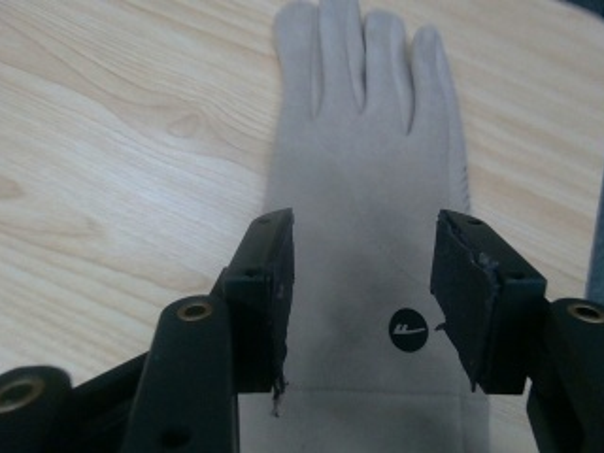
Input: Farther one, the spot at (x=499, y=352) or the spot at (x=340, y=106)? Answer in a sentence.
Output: Depth comparison of the spot at (x=499, y=352) and the spot at (x=340, y=106): the farther is the spot at (x=340, y=106).
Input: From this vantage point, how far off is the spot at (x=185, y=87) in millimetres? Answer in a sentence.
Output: The estimated depth of the spot at (x=185, y=87) from the camera is 195 millimeters.
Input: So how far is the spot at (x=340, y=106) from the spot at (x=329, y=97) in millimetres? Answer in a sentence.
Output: distance from the spot at (x=340, y=106) to the spot at (x=329, y=97) is roughly 7 millimeters
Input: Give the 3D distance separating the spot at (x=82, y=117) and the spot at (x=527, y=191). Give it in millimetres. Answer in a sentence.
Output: A straight line from the spot at (x=82, y=117) to the spot at (x=527, y=191) would be 204 millimeters long.
